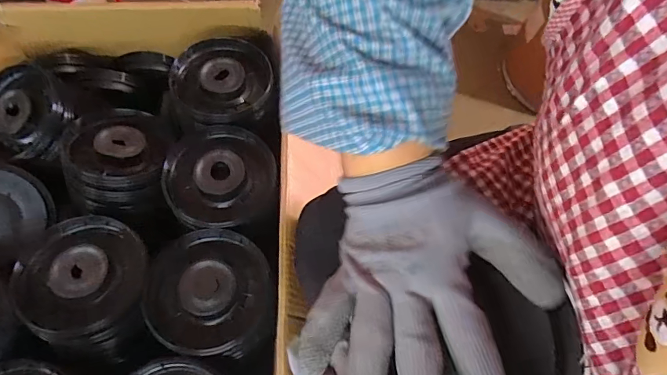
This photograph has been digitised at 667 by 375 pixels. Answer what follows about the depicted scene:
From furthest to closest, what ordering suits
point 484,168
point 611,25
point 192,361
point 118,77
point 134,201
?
1. point 118,77
2. point 134,201
3. point 192,361
4. point 484,168
5. point 611,25

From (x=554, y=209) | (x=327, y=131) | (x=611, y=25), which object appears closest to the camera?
(x=611, y=25)

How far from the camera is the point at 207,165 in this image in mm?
527

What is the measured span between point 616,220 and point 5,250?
2.031 ft

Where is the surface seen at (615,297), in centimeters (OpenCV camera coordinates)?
(12.2, 4.8, 19.1)

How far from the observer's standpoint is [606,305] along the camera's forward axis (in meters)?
0.193

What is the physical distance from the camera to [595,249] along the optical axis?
0.630 ft

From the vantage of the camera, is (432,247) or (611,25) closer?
(611,25)

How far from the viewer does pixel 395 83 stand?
234 millimetres

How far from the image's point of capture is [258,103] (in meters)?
0.580

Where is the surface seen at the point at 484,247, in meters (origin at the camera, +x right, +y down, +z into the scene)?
(0.085, 0.034, 0.245)

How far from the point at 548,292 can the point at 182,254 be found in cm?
40.0

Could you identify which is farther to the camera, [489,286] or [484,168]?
[484,168]

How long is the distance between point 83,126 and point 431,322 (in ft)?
1.726

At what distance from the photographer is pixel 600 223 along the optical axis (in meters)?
0.187

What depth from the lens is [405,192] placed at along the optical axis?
253mm

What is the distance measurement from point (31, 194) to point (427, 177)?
51.1cm

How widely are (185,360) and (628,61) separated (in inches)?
17.57

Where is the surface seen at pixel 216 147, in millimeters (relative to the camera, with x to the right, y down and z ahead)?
(-156, -53, 556)

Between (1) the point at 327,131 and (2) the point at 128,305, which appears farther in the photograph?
(2) the point at 128,305

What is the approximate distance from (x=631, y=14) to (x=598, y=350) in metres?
0.144

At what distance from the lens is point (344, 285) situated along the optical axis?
10.21 inches

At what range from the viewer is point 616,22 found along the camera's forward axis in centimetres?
16.7
